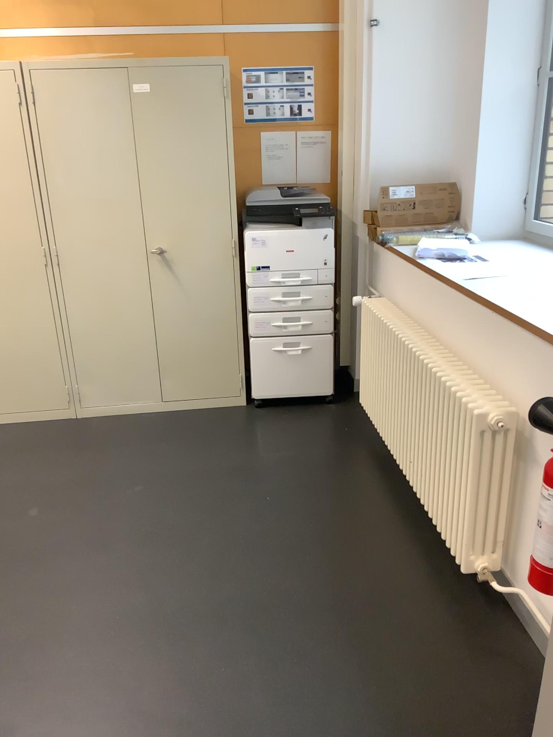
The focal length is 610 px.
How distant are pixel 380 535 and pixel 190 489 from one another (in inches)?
35.6

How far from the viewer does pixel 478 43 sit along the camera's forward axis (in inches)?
119

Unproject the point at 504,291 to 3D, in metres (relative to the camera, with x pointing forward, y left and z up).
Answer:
(2.25, -0.84, 0.26)

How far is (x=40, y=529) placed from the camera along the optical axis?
2549mm

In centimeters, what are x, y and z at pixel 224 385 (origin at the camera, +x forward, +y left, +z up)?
(367, 30, -15)

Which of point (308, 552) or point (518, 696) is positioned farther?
point (308, 552)

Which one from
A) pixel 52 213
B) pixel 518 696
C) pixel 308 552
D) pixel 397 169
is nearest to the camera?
pixel 518 696

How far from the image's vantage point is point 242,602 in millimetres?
2117

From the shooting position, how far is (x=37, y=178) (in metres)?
3.14

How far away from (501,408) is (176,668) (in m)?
1.28

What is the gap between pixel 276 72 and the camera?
3572 mm

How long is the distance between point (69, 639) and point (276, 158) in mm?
2848

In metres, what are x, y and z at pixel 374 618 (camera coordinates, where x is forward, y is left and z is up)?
(2.02, -0.33, -0.85)

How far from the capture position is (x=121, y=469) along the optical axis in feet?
9.90

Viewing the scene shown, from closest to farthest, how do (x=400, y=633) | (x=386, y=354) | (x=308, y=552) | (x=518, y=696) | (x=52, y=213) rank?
(x=518, y=696)
(x=400, y=633)
(x=308, y=552)
(x=386, y=354)
(x=52, y=213)

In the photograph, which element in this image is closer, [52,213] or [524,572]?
[524,572]

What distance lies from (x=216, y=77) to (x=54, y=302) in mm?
1464

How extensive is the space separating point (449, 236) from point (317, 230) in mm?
700

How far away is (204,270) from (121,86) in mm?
1007

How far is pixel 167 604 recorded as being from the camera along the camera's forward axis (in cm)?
211

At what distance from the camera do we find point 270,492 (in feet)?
9.16

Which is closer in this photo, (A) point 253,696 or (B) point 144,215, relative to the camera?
(A) point 253,696

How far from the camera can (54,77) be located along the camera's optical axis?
9.80ft
